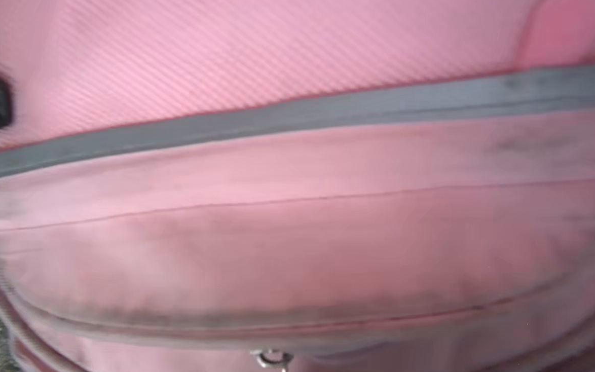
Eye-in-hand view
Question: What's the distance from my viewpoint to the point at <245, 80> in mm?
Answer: 96

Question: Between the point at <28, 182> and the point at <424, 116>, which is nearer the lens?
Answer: point at <424, 116>

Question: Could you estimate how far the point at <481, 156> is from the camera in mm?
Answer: 90

